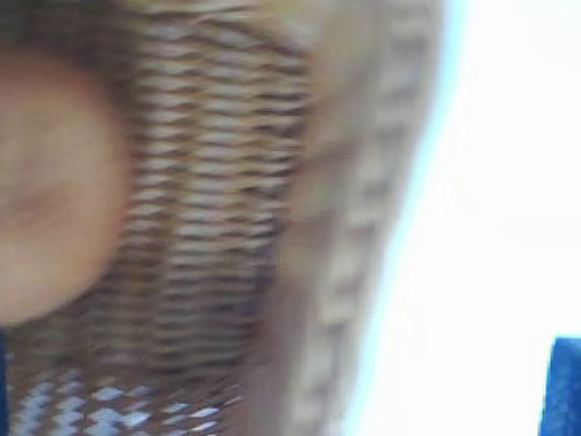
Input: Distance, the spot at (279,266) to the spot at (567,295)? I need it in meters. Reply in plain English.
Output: They're about 0.09 m apart.
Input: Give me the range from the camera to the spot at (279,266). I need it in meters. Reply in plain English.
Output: That's 0.28 m.
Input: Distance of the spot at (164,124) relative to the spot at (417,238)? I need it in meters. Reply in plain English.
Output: Straight line: 0.09 m.
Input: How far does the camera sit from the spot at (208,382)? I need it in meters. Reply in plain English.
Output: It's 0.28 m away.
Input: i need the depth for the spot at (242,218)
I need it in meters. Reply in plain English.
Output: Its depth is about 0.28 m.
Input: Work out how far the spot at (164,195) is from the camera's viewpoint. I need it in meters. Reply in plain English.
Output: About 0.28 m from the camera.
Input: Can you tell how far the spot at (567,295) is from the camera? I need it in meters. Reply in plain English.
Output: Depth: 0.27 m.
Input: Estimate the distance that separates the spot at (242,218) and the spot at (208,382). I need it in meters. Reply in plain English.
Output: Best guess: 0.06 m.
